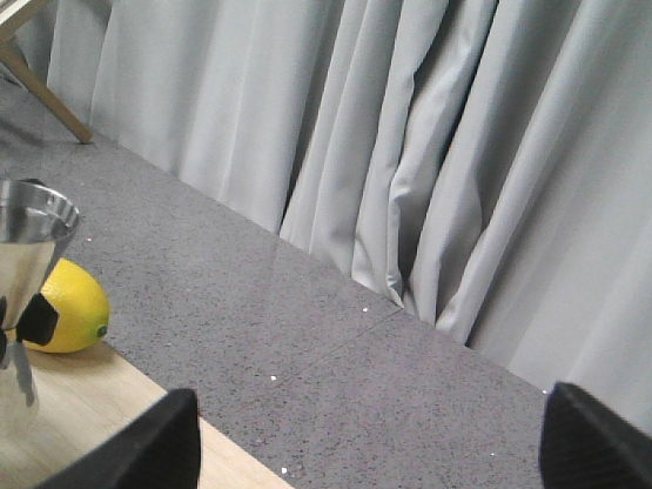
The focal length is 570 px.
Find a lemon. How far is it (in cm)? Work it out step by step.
Location: (74, 293)
Opposite edges: (62, 351), (85, 271)
Apparent size = √((85 - 62)² + (351 - 271)²) = 83 px
Physical size ≈ 5.7 cm
Distance = focal length · physical size / apparent size = 570 · 5.7 / 83 = 39.1 cm
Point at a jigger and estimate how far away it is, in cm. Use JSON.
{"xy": [38, 216], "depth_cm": 24.7}
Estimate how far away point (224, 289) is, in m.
0.610
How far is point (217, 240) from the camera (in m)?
0.703
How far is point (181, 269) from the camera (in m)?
0.619
